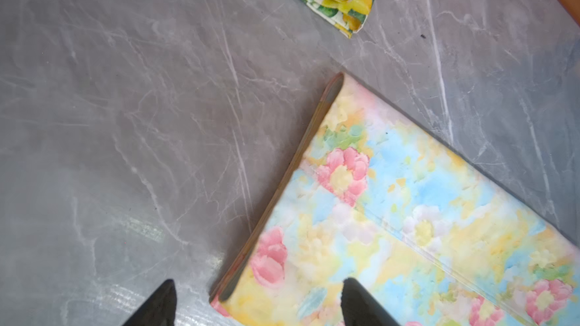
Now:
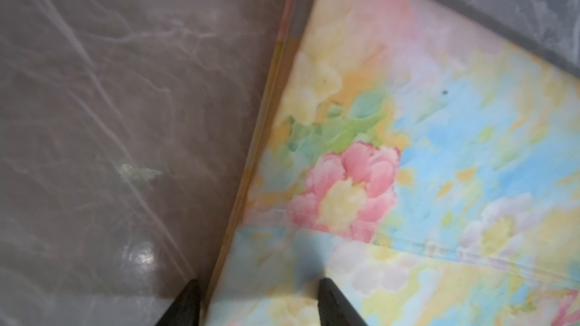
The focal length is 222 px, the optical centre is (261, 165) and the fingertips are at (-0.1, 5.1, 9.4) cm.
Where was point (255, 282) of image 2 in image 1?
[295, 206]
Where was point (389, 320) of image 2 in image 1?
[361, 266]
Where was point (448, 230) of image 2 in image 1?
[395, 216]
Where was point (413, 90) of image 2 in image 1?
[374, 129]
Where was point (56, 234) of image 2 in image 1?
[195, 154]
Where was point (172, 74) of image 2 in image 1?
[267, 97]
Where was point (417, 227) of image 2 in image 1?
[378, 207]
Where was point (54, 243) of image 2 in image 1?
[192, 158]
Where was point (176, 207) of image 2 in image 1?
[252, 158]
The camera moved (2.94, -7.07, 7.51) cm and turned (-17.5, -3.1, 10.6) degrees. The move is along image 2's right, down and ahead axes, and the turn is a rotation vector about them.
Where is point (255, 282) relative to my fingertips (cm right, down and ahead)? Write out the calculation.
Same point in image 1: (295, 206)
Lens distortion: small
Corrected for the turn = (295, 206) rotated by (17.5, 3.1, -10.6) degrees = (308, 130)
Shift in y = 130 - 282 = -152 px
Pixels from centre = 130 - 165 = -35 px
Depth = (focal length · move down - pixels from centre · move ahead) / shift = (222 · (-7.07) - (-35) · 7.51) / (-152) = (-1569.54 - (-262.85)) / (-152) = -1306.69 / (-152) = 8.6 cm
Right of the camera ≈ -0.2 cm
Down from the camera ≈ 4.3 cm
Offset = (right, down, depth) - fingertips = (-0.2, 4.3, 8.6) - (-0.1, 5.1, 9.4) = (-0.1, -0.8, -0.8) cm
Between the fingers? maybe
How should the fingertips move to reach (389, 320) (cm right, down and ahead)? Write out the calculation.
Same point in image 1: (361, 266)
Lens distortion: small
Corrected for the turn = (361, 266) rotated by (17.5, 3.1, -10.6) degrees = (378, 174)
Shift in y = 174 - 320 = -146 px
Pixels from centre = 174 - 165 = 9 px
Depth = (focal length · move down - pixels from centre · move ahead) / shift = (222 · (-7.07) - 9 · 7.51) / (-146) = (-1569.54 - 67.59) / (-146) = -1637.13 / (-146) = 11.2 cm
Right of the camera ≈ 6.5 cm
Down from the camera ≈ 7.4 cm
Offset = (right, down, depth) - fingertips = (6.5, 7.4, 11.2) - (-0.1, 5.1, 9.4) = (6.6, 2.3, 1.8) cm
Between the fingers? no
